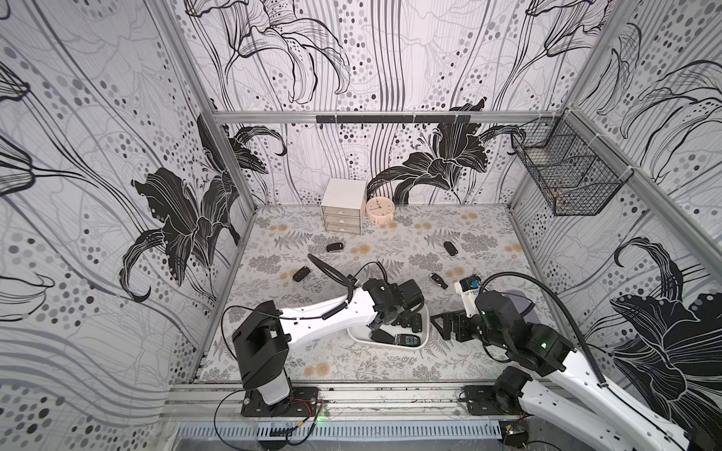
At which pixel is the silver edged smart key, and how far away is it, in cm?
(409, 340), 84.5 cm
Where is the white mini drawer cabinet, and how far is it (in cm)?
(343, 203), 105.0 cm
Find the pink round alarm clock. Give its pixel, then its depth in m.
(378, 210), 1.186 m
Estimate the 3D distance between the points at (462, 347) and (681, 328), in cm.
49.3
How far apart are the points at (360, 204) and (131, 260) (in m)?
0.68
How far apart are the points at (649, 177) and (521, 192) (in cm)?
52.4
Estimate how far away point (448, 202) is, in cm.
126.2
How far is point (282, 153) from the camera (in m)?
1.07
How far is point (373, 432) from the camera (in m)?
0.71
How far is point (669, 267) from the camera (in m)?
0.62
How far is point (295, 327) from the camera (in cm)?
44.9
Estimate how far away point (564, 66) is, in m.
0.84
